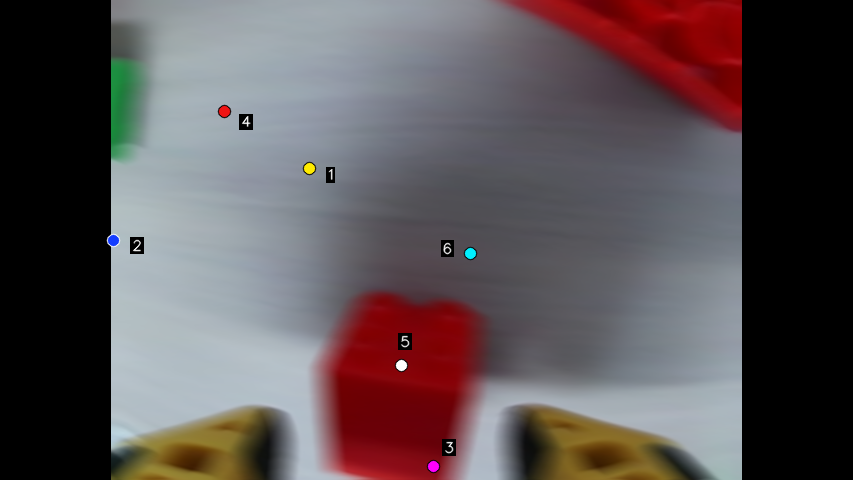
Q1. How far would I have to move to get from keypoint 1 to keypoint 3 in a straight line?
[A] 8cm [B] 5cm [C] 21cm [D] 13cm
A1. [A] 8cm

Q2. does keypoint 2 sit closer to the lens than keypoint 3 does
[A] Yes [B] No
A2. [B] No

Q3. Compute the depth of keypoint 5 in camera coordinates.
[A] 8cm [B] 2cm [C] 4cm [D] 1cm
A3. [A] 8cm

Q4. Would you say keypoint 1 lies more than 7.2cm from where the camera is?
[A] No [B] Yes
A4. [B] Yes

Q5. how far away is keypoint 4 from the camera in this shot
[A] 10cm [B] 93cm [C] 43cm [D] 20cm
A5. [A] 10cm

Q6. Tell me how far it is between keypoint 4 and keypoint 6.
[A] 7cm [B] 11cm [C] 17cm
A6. [A] 7cm

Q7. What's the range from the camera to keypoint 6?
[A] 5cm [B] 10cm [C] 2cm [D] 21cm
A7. [B] 10cm

